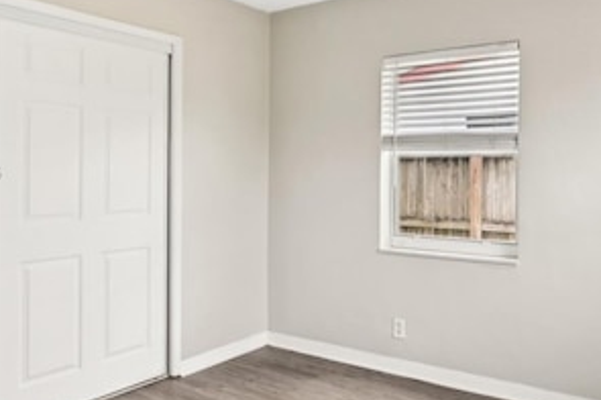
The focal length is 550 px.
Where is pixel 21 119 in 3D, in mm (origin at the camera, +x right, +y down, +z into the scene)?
(-1392, -424, 3083)

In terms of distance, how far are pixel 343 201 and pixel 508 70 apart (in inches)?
57.3

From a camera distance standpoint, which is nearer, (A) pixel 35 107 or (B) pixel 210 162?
(A) pixel 35 107

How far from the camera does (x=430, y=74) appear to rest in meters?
3.48

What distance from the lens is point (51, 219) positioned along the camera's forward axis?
3.24 m

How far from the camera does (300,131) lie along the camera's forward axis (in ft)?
13.6

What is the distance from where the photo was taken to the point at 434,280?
3442 mm

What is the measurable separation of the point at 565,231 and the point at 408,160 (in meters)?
1.19

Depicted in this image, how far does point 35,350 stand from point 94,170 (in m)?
1.00

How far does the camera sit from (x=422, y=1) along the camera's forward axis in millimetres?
3416

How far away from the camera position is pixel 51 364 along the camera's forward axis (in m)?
3.29

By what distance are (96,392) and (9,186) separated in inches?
50.7

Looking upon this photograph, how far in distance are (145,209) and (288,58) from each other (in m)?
1.52

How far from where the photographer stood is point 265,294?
4393 millimetres

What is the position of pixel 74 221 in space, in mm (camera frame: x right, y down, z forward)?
(-1222, 109, 3335)

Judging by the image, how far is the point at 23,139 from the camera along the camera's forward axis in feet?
10.2

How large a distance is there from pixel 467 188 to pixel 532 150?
554mm

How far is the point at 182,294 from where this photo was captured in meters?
3.83

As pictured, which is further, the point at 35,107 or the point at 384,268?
the point at 384,268

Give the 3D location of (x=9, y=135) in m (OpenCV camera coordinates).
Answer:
(-1.43, -0.33, 3.04)
